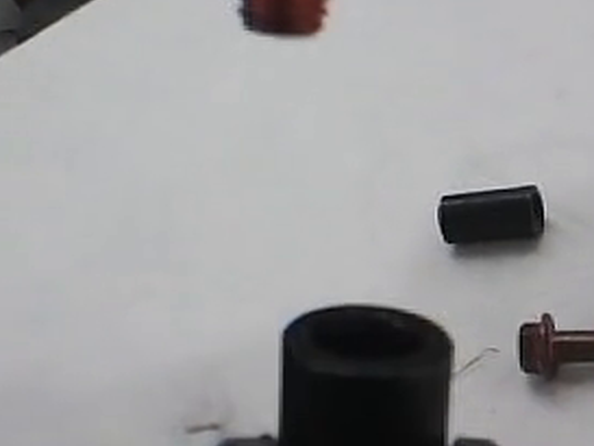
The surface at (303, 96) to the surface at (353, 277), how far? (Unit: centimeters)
12.4 centimeters

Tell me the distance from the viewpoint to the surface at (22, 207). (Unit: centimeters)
49.6 centimeters

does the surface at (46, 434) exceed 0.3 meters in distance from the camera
yes

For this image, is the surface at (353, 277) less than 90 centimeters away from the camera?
yes

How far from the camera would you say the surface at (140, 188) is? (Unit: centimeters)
47.3 centimeters

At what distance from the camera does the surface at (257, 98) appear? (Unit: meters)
0.490 meters

